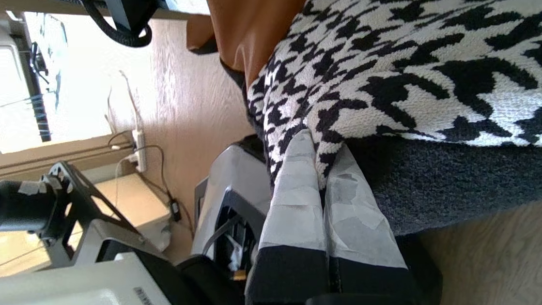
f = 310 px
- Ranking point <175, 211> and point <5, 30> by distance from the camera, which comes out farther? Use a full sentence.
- Between point <175, 211> and point <5, 30>, the object deeper in the scene is point <5, 30>.
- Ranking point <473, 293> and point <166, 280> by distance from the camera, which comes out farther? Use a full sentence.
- Between point <473, 293> and point <166, 280>, the object deeper in the scene is point <473, 293>.
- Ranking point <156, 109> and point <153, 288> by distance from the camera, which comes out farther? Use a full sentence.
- Between point <156, 109> and point <153, 288>, the object deeper in the scene is point <156, 109>.
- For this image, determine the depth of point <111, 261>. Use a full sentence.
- The z-distance from the camera to point <111, 261> is 431 millimeters.
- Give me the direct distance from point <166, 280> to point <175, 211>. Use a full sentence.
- Going straight from point <166, 280> to point <175, 211> covers 1092 millimeters.
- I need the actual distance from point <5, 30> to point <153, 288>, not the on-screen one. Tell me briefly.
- Straight-line distance, point <5, 30> to point <153, 288>: 3444 millimeters.
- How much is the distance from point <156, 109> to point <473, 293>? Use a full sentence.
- The distance from point <156, 109> to point <473, 293> is 1272 millimeters.
